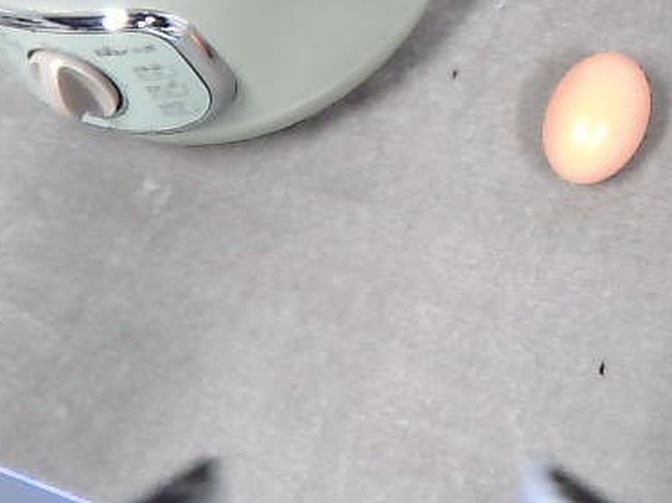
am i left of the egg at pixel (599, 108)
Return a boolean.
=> True
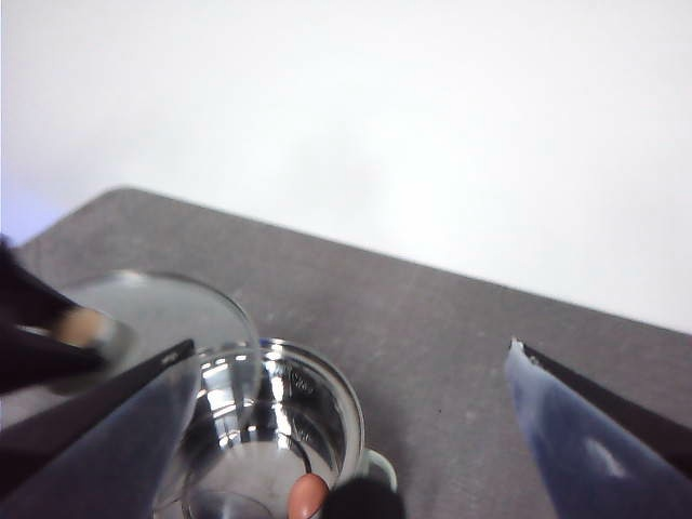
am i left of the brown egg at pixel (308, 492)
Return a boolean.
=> False
